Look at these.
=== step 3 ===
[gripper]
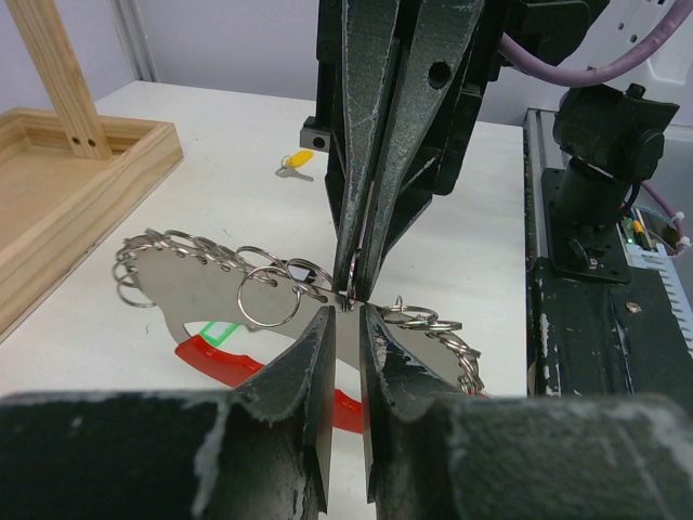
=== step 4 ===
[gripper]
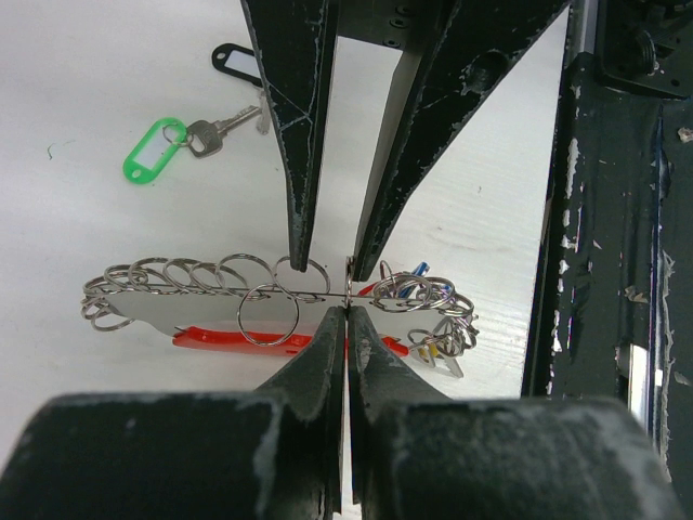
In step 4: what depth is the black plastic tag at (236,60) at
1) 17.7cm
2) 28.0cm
2
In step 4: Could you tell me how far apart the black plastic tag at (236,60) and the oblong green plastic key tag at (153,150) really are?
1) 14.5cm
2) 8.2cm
2
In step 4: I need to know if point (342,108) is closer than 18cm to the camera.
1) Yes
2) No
2
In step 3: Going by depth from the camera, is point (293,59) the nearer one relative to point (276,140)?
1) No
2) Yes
1
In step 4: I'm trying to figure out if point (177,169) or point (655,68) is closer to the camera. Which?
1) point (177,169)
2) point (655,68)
1
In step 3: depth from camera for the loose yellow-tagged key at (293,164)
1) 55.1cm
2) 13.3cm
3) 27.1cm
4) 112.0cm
1
